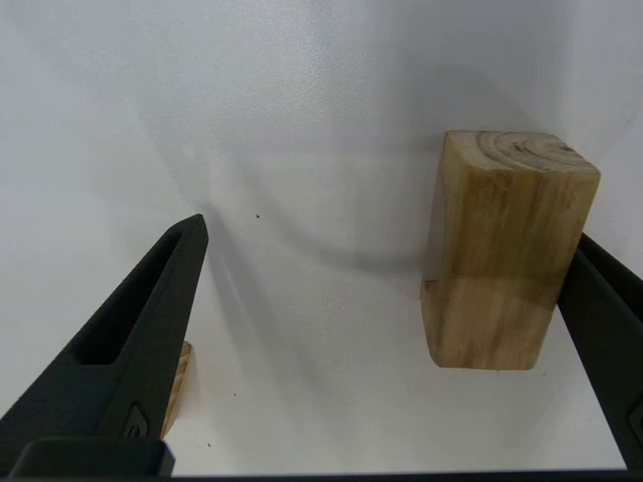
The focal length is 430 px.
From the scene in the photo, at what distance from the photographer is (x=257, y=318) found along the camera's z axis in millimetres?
161

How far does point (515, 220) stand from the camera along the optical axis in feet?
0.319

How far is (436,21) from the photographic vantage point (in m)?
0.105

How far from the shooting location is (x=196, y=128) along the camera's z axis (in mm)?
125

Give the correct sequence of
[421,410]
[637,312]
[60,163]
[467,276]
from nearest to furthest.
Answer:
[637,312], [467,276], [60,163], [421,410]

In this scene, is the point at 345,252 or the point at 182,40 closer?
the point at 182,40

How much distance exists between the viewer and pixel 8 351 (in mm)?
181

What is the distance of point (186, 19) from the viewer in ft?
0.363

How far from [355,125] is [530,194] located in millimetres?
51

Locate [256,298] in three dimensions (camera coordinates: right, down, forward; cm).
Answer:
(-2.3, 2.1, 15.6)

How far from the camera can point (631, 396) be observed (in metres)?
0.079

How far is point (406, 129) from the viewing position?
0.120m

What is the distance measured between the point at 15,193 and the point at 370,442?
0.169 m

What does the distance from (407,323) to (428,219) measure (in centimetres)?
4.4

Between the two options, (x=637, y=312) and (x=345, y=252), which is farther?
(x=345, y=252)

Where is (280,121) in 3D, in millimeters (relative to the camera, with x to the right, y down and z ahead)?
(-11, -33, 122)

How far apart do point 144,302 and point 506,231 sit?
0.274ft

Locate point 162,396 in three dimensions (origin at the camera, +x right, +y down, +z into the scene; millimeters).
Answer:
(-33, 32, 90)

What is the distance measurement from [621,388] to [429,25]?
9.2 cm

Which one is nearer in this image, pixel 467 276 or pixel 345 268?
pixel 467 276

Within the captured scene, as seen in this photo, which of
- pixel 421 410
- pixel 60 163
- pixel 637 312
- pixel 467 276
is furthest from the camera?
pixel 421 410

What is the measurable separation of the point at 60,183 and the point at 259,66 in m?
0.075

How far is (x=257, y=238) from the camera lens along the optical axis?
0.468 feet
